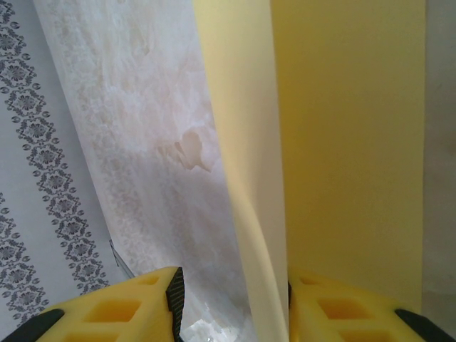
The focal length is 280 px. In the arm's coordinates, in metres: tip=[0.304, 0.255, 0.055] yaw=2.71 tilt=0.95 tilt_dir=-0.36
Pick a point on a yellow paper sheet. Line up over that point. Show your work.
Yellow paper sheet: pixel (350, 56)
Spot straight below the gripper: (314, 229)
Gap right in the image ≈ 0.001 m
Gap up in the image ≈ 0.067 m
Image right, in the arm's axes = (cos(yaw), sin(yaw)) = (cos(2.71), sin(2.71)) = (-0.908, 0.418)
Image up, in the arm's axes = (-sin(yaw), cos(yaw)) = (-0.418, -0.908)
Move = gap right * image right + gap up * image up = 0.001 * (-0.908, 0.418) + 0.067 * (-0.418, -0.908) = (-0.029, -0.060) m
Target = tip + move = (0.304, 0.255) + (-0.029, -0.060) = (0.275, 0.195) m
Distance to move = sqrt((-0.029)^2 + (-0.060)^2) = 0.067 m
Lined up to begin with (within 0.02 m)? 0.067 >= 0.02, so no
